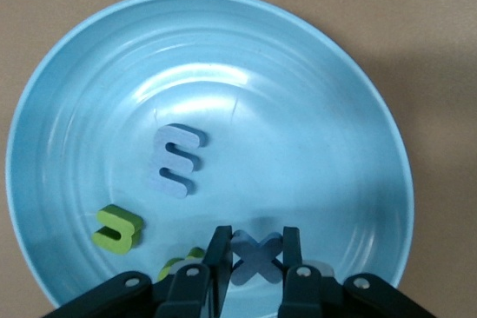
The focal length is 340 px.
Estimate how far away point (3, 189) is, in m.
0.203
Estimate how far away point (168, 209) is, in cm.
18.5
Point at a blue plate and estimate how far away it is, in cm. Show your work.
Pixel: (304, 153)
Opposite edges: (6, 153), (397, 130)
Span in pixels = sqrt((397 - 6)^2 + (153 - 130)^2) = 392 px
Actual span ≈ 18.6 cm
Depth = focal length * actual span / span in pixels = 340 * 18.6 / 392 = 16.1 cm
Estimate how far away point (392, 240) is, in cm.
15.2
